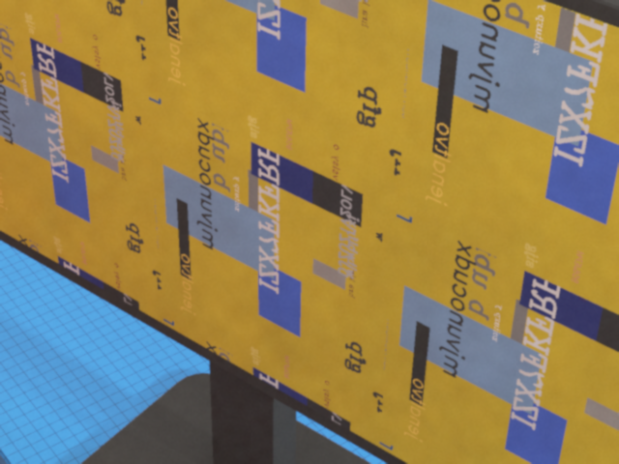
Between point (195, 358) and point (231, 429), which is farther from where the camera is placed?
point (195, 358)

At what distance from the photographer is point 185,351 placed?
43.22 inches

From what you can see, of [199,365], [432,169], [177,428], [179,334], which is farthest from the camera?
[199,365]

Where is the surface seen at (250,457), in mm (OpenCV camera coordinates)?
(-40, 156, 945)

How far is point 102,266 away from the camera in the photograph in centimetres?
92.1

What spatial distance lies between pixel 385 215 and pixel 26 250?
35.1 cm

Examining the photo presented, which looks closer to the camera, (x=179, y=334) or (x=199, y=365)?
(x=179, y=334)

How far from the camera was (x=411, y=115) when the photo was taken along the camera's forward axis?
672mm

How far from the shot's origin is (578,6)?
58.0 cm

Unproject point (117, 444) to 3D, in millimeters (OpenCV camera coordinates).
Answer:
(-141, 156, 1007)

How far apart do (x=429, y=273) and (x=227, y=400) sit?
10.03 inches

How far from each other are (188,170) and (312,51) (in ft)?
0.48

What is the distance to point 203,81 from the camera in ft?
2.49

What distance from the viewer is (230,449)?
957mm

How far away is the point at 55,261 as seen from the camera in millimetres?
956

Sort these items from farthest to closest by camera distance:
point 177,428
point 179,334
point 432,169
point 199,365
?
point 199,365
point 177,428
point 179,334
point 432,169

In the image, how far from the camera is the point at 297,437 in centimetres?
101.5

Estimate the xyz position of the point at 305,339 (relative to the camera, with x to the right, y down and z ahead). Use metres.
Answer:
(-0.003, 0.065, 0.820)

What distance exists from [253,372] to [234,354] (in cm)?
1.7

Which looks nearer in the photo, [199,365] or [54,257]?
[54,257]

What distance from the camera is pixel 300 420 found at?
104.1 centimetres

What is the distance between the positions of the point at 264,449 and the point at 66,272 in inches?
7.31

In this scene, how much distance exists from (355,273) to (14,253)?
51.3 centimetres
